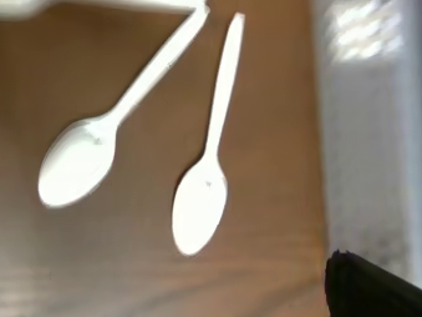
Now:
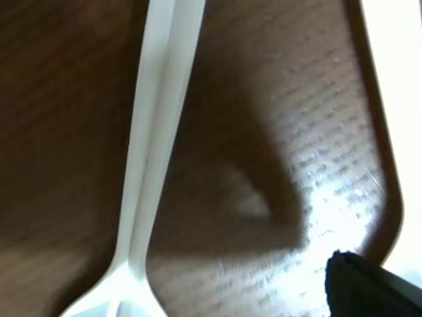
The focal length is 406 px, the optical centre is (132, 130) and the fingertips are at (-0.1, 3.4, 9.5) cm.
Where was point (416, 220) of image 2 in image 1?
[207, 155]
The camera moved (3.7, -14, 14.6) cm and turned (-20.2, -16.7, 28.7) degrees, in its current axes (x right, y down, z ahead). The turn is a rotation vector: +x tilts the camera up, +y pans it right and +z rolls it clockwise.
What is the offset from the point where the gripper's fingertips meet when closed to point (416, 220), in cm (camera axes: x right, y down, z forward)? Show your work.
Same point in image 1: (207, 155)
Lens distortion: small
Corrected for the turn = (207, 155) rotated by (20.2, 16.7, -28.7) degrees = (309, -72)
Shift in y = -72 - 220 = -292 px
Pixels from centre = -72 - 130 = -202 px
Depth = (focal length · move down - pixels from centre · move ahead) / shift = (406 · (-14) - (-202) · 14.6) / (-292) = (-5684 - (-2949.2)) / (-292) = -2734.8 / (-292) = 9.4 cm
Right of the camera = (x - centre x) · depth / focal length = (416 - 132) · 9.4 / 406 = 6.6 cm
Down from the camera = (y - centre y) · depth / focal length = (220 - 130) · 9.4 / 406 = 2.1 cm
Offset = (right, down, depth) - fingertips = (6.6, 2.1, 9.4) - (-0.1, 3.4, 9.5) = (6.7, -1.3, -0.1) cm
Is that point where the fingertips would close? no
